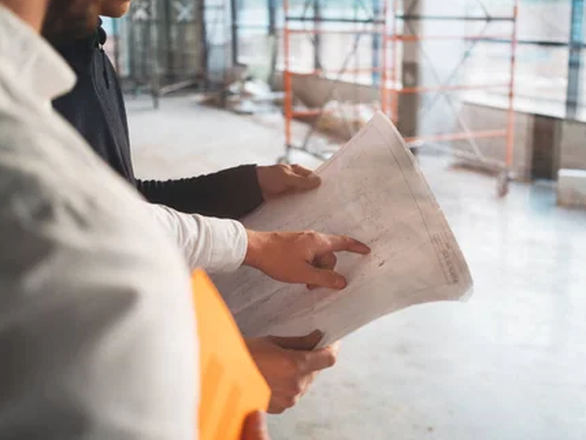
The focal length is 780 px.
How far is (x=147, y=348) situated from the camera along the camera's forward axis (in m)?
0.37

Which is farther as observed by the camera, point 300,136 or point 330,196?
point 300,136

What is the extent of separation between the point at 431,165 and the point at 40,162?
5.45 m

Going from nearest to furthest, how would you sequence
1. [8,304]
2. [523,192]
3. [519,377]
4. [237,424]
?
[8,304], [237,424], [519,377], [523,192]

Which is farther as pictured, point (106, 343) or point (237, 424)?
point (237, 424)

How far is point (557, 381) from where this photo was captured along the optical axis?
2434 mm

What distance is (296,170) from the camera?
1.22 meters

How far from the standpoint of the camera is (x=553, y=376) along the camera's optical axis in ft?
8.09

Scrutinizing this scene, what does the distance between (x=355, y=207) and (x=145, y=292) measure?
0.77m

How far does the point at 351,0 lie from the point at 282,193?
7.02 metres

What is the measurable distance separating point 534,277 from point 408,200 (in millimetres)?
2438

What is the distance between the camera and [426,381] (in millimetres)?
2465

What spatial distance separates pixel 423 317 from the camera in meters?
2.97

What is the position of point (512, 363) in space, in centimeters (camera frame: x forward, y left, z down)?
(256, -72, 47)

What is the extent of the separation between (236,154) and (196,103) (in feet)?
11.7

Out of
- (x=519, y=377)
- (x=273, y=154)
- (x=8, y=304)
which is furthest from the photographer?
(x=273, y=154)

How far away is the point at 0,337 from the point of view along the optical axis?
0.35 metres

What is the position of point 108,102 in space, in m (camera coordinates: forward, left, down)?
(1.13, 0.27, -0.17)

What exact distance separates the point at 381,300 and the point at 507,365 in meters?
1.65

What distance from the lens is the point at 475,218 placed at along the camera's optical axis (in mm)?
4280

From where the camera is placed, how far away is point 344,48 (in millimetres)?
8341

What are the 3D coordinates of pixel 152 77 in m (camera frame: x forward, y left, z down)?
(9.78, 1.75, -1.78)

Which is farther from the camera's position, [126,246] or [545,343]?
[545,343]
